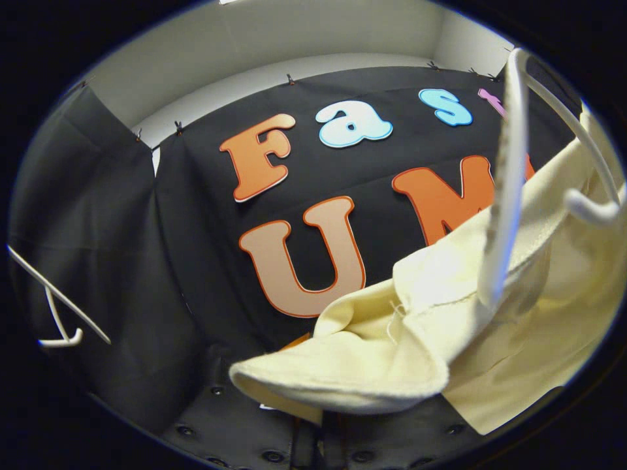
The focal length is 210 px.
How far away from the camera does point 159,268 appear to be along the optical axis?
54.2cm

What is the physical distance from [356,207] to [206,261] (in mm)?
498

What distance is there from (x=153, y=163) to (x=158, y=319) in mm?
761

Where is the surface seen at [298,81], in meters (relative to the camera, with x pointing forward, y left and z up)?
(0.712, 0.079, 0.801)

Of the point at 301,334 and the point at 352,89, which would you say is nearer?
the point at 301,334

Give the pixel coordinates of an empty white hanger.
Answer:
(69, 304)

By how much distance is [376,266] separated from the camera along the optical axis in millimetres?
477

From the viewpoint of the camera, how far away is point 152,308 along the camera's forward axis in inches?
17.40

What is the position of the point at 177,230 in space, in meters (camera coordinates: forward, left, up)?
(0.630, 0.482, 0.021)

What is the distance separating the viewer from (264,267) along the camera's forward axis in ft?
1.792

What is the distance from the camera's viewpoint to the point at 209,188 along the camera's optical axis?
65.5 centimetres

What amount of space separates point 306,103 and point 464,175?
2.125 ft

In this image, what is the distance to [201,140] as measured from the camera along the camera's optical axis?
72.5 cm

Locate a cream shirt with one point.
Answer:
[509, 326]

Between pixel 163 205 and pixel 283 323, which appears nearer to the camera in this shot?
pixel 283 323

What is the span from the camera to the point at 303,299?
504 millimetres

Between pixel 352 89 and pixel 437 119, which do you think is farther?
pixel 352 89

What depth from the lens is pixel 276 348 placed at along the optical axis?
52.5 cm

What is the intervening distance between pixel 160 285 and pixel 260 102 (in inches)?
35.69
